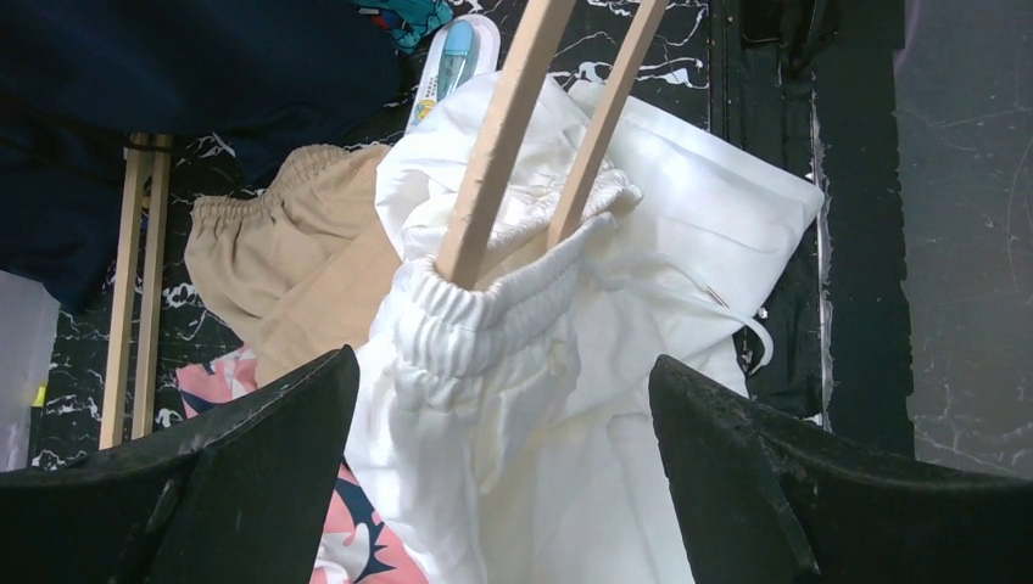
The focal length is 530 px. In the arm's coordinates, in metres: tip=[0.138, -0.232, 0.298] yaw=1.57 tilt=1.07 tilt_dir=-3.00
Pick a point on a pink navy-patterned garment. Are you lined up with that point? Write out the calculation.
Pink navy-patterned garment: pixel (359, 556)
Spot straight below the gripper: (518, 363)
Error right in the image ~ -0.180 m
Error up in the image ~ -0.135 m
Image right, in the arm's axes = (cos(yaw), sin(yaw)) = (cos(1.57), sin(1.57)) = (0.001, 1.000)
Image up, in the arm's axes = (-sin(yaw), cos(yaw)) = (-1.000, 0.001)
Move = error right * image right + error up * image up = -0.180 * (0.001, 1.000) + (-0.135) * (-1.000, 0.001) = (0.135, -0.180) m
New position = tip + move = (0.138, -0.232) + (0.135, -0.180) = (0.273, -0.412) m
Length of the move = sqrt(0.135**2 + (-0.180)**2) = 0.225 m
Lined up (within 0.02 m)? 0.225 >= 0.02, so no
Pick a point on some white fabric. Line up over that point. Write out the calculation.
White fabric: pixel (500, 414)
Spot straight below the gripper: (518, 363)
Error right in the image ~ -0.008 m
Error up in the image ~ -0.016 m
Image right, in the arm's axes = (cos(yaw), sin(yaw)) = (cos(1.57), sin(1.57)) = (0.001, 1.000)
Image up, in the arm's axes = (-sin(yaw), cos(yaw)) = (-1.000, 0.001)
Move = error right * image right + error up * image up = -0.008 * (0.001, 1.000) + (-0.016) * (-1.000, 0.001) = (0.016, -0.008) m
New position = tip + move = (0.138, -0.232) + (0.016, -0.008) = (0.154, -0.240) m
Length of the move = sqrt(0.016**2 + (-0.008)**2) = 0.018 m
Lined up before the move (within 0.02 m)? 0.018 < 0.02, so yes
